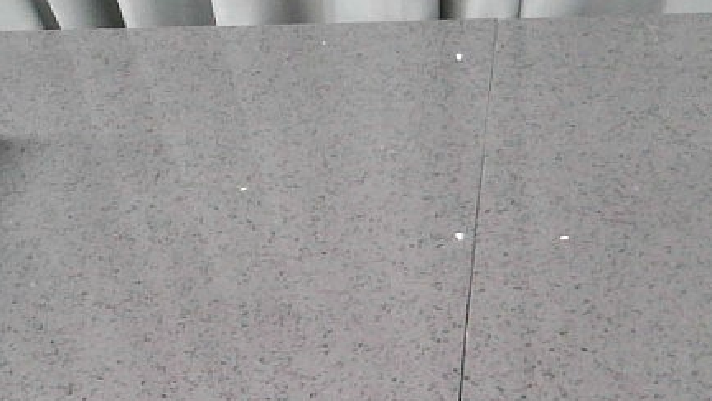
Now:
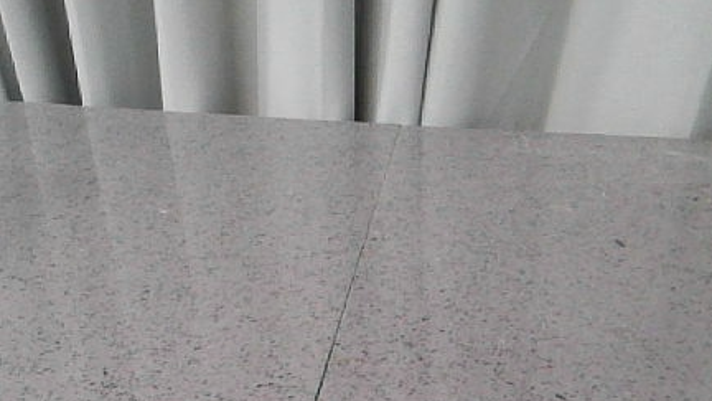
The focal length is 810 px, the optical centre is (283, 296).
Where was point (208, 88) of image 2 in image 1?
out of view
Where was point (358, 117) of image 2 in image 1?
[445, 15]
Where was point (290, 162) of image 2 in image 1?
[375, 96]
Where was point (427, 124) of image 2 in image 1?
[528, 16]
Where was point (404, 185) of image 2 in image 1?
[513, 121]
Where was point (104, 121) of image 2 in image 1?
[154, 50]
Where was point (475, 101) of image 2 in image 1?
out of view
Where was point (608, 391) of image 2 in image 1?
out of view
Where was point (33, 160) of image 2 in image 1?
[89, 123]
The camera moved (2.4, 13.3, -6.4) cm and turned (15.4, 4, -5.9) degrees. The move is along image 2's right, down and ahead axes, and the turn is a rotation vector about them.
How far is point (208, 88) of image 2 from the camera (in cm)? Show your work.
Match in image 1: out of view, so can't triangulate
Depth by eye ≈ 76.8 cm
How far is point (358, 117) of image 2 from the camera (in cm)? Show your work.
Match in image 1: (445, 15)
Lens distortion: small
With the camera's turn undone = (445, 15) rotated by (-15.4, -4, 5.9) degrees = (395, 259)
Shift in y = 259 − 117 = 142 px
Pixels from centre = 259 − 296 = -37 px
Depth = (focal length × move down − pixels from centre × move ahead) / shift = (810 × 13.3 − (-37) × (-6.4)) / 142 = (10773 − 236.8) / 142 = 10536.2 / 142 = 74.2 cm
